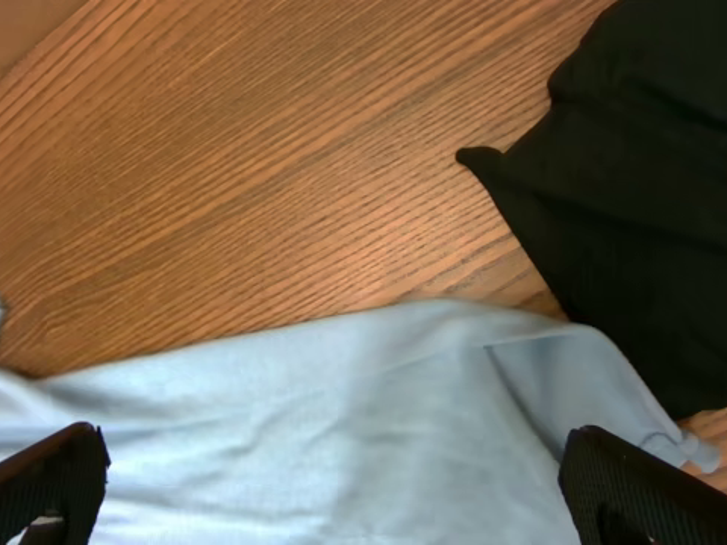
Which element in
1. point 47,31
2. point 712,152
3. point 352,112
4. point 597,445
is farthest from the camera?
point 47,31

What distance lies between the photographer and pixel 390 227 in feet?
0.82

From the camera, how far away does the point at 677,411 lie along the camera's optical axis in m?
0.22

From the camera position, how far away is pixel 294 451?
0.852 feet

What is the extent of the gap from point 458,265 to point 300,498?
14.7 centimetres

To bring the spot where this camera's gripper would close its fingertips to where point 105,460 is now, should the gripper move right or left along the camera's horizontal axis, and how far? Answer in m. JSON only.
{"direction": "left", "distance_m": 0.045}

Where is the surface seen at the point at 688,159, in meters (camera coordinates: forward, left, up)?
(0.214, -0.136, 0.048)

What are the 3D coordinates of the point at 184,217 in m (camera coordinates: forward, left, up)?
(0.278, 0.104, 0.032)

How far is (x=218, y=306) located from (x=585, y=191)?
0.637 feet

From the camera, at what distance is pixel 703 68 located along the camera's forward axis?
0.696 ft

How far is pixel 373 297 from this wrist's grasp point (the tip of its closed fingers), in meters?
0.16

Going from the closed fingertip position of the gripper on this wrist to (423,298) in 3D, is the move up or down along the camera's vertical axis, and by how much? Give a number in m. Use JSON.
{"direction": "up", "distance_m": 0.021}

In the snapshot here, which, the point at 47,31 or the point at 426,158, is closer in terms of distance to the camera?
the point at 426,158

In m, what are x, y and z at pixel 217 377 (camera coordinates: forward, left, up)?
(0.270, 0.082, -0.059)

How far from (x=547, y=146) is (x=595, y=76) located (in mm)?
35

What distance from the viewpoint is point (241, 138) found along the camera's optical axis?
0.890ft

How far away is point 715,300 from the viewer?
8.48 inches

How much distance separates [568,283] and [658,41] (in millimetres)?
110

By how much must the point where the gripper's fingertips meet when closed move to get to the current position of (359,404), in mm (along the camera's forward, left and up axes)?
(157, -4, -33)

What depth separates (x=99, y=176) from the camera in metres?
0.29

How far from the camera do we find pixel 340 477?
254mm

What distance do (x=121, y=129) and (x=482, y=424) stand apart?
264mm

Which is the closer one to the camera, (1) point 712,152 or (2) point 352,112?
(1) point 712,152

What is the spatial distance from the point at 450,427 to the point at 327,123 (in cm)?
16.7

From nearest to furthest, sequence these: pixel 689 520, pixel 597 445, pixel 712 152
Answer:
pixel 689 520 < pixel 597 445 < pixel 712 152

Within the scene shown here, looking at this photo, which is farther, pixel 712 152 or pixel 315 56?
pixel 315 56

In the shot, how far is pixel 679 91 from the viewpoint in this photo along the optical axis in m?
0.21
